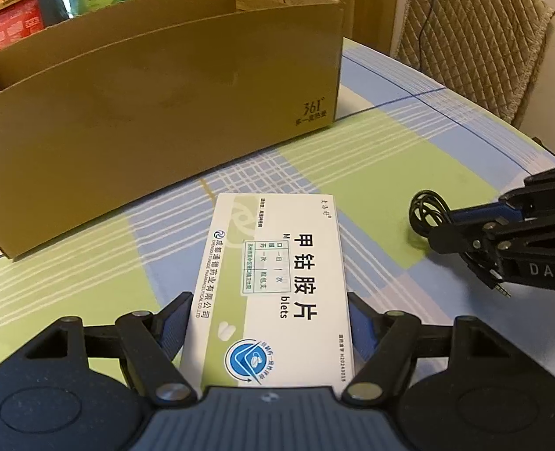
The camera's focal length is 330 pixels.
Please tell me the depth of the spot at pixel <350, 117> as seen from the camera. Round it.
34 centimeters

what is distance of the spot at pixel <135, 137> to the camera
Round it.
21 centimeters

I'm checking: the spot at pixel <474, 265> further than 30 centimeters from the camera? Yes or no?
No

